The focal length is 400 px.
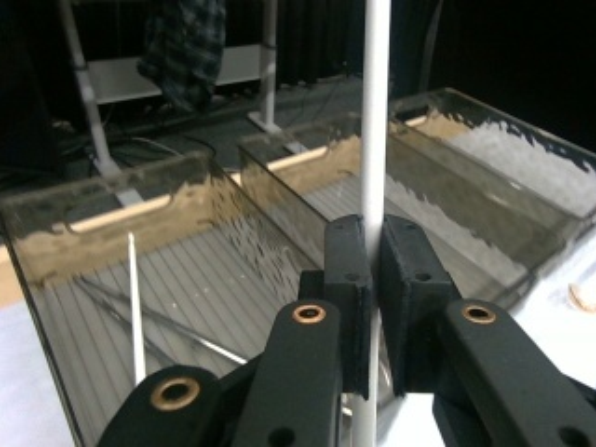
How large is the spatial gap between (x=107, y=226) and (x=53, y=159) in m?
1.207

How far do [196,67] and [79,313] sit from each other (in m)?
1.103

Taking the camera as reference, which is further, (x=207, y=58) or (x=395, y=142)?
(x=207, y=58)

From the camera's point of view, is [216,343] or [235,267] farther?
[235,267]

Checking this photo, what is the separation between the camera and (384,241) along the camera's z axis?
0.314 feet

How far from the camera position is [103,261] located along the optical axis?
356mm

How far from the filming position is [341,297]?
0.251ft

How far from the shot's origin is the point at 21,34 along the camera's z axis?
1.123m

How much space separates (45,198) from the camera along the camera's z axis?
0.308m

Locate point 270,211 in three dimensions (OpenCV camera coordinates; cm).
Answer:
(-2.4, -1.1, 37.5)

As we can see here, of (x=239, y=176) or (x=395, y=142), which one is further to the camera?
(x=395, y=142)

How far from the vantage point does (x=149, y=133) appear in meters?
1.858

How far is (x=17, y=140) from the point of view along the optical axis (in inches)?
52.33

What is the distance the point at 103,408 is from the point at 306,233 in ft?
0.600

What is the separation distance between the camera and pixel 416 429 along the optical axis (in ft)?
0.858

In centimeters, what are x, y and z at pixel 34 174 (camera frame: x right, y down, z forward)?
(-87.5, -16.5, 141.5)

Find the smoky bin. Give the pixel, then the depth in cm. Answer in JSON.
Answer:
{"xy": [172, 270], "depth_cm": 35.2}

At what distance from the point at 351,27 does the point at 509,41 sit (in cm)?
179.5

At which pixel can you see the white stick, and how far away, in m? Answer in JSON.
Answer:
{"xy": [375, 112], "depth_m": 0.118}
